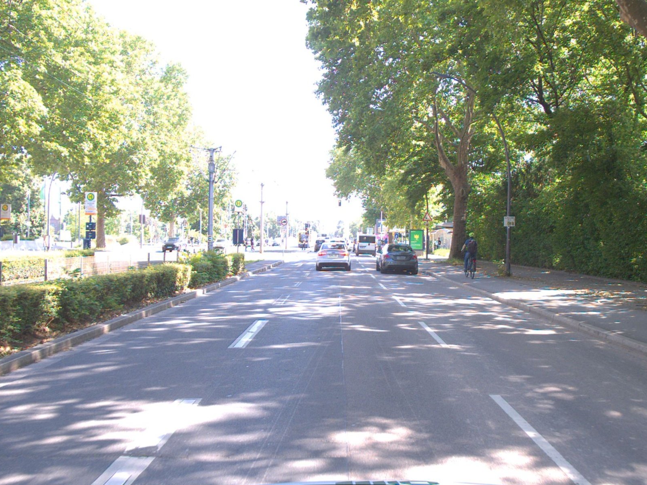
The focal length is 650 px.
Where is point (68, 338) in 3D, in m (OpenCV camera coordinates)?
(-3.83, 1.37, 10.01)

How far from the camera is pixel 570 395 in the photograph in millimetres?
6709

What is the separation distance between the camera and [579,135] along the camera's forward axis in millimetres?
22708

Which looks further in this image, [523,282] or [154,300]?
[523,282]

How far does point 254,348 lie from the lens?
9473 millimetres

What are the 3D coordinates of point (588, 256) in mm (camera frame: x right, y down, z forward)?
(11143, 577, 27044)

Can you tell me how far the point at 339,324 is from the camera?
12024mm

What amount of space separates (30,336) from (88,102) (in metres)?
33.1

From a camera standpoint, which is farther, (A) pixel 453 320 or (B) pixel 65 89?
(B) pixel 65 89

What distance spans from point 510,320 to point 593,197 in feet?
47.1

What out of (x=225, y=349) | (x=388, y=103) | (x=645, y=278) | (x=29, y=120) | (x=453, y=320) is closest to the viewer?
(x=225, y=349)

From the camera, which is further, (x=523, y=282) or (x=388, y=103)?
(x=388, y=103)

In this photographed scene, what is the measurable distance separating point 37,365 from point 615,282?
20961 mm

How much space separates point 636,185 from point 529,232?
11.0m

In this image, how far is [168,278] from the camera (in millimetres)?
17083

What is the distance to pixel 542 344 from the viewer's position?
10.2 meters

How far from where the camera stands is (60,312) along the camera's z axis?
10.7 meters

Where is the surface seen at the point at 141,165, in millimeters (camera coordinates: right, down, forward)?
(-17574, -7074, 63937)

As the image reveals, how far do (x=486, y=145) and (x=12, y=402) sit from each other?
39.7 meters

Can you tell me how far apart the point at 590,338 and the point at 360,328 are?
13.3 feet

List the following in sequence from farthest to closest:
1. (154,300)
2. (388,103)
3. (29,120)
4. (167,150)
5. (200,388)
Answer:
(167,150), (29,120), (388,103), (154,300), (200,388)

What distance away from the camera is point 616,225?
23.1 m

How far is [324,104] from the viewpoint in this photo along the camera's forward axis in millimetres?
40635
